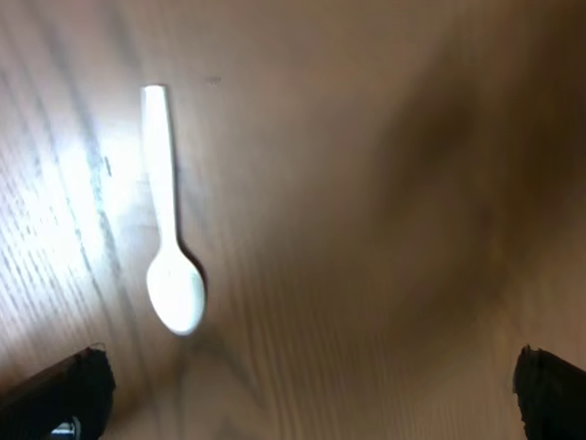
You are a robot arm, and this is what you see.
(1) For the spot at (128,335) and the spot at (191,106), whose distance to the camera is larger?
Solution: spot at (128,335)
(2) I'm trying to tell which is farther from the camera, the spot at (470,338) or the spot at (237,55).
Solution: spot at (470,338)
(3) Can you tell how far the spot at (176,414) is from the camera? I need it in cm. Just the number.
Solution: 33
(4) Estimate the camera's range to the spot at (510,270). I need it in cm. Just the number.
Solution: 30
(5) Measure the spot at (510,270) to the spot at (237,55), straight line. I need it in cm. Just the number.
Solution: 24
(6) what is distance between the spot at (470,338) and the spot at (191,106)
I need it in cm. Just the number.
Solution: 26
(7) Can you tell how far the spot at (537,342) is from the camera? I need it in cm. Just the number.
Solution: 32
